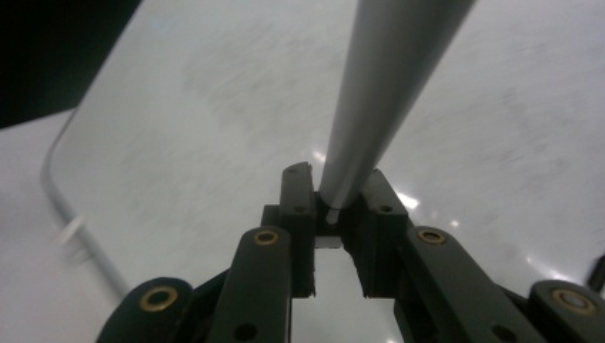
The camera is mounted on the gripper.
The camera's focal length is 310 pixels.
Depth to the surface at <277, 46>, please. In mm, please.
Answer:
207 mm.
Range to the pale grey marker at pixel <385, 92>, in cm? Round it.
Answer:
5 cm from the camera.
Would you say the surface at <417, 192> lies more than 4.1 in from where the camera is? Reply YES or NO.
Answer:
YES
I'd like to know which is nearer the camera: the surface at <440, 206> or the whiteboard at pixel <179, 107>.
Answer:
The surface at <440, 206> sits closer.
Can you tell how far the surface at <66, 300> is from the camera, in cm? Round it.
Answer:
The camera is 24 cm from the surface at <66, 300>.
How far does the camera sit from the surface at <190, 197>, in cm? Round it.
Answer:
About 20 cm.
